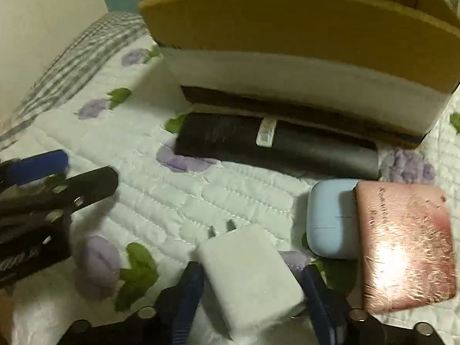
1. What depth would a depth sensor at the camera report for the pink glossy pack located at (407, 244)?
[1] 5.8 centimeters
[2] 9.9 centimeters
2
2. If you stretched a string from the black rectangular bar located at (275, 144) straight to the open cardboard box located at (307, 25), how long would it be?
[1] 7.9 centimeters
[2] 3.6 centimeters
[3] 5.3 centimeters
1
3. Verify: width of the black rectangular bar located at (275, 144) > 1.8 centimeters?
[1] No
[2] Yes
2
